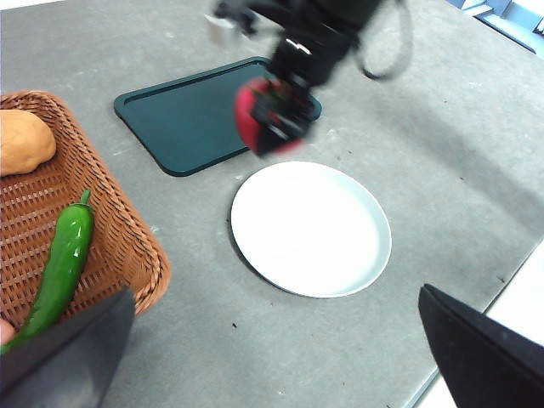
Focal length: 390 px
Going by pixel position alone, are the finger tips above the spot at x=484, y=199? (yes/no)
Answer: No.
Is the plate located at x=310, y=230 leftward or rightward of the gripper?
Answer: Right.
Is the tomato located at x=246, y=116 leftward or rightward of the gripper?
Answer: Left.
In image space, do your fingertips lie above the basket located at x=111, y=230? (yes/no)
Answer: No.
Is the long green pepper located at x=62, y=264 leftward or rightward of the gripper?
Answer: Left.
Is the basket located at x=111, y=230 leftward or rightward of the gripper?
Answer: Left.
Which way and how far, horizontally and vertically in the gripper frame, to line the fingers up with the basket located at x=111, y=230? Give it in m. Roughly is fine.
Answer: Left 0.16 m, then down 0.08 m.
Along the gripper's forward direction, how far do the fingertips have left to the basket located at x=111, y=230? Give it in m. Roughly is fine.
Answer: 0.23 m.
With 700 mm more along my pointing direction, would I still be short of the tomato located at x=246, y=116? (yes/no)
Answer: No.
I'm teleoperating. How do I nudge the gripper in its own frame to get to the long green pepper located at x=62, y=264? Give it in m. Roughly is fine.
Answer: Left 0.19 m, then down 0.10 m, then forward 0.19 m.
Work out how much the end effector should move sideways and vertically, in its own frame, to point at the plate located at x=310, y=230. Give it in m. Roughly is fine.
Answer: Right 0.04 m, then down 0.12 m.
